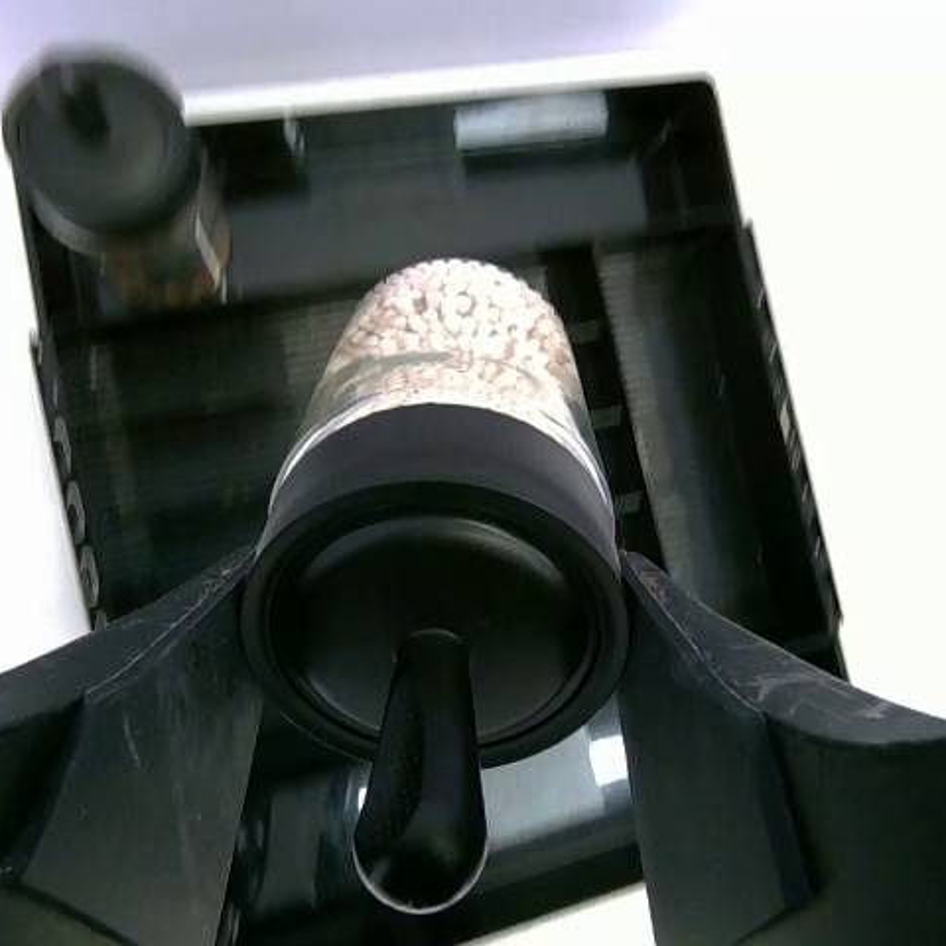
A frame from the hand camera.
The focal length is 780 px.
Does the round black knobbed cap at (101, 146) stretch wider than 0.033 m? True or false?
true
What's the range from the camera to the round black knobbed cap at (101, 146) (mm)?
about 264 mm
